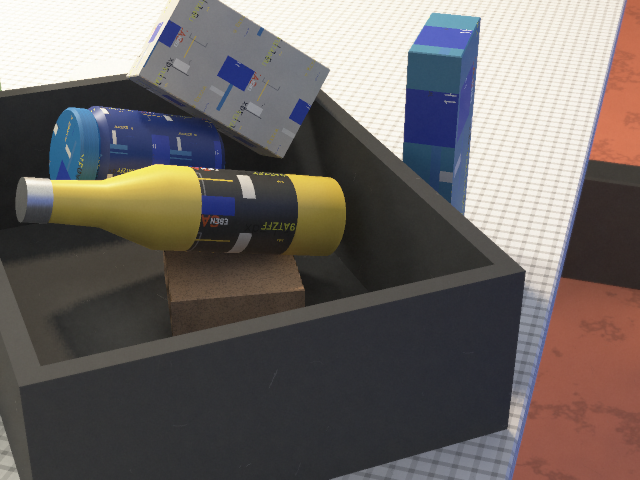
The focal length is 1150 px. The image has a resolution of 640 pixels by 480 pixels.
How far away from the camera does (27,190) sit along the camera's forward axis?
2.446ft

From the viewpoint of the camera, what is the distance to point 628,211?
2.123 meters

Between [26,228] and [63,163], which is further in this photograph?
[26,228]

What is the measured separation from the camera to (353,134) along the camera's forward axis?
33.66 inches

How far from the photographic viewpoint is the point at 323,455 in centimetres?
69.0

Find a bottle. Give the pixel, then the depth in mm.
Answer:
(197, 209), 786 mm

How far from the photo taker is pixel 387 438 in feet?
2.313

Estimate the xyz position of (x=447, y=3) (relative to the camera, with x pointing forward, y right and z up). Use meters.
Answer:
(1.511, 0.168, 0.311)

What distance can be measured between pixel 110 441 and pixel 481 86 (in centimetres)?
75.5

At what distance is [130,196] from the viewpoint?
77.3cm

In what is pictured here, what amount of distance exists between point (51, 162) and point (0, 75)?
1.534 ft

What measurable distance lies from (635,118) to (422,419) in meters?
2.361

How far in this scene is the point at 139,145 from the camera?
0.818 m

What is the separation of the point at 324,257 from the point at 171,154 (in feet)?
0.545

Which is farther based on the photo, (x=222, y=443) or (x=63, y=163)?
(x=63, y=163)

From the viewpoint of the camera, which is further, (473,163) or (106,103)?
(473,163)

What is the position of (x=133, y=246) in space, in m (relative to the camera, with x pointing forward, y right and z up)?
(0.940, -0.153, -0.005)

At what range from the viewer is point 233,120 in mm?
856
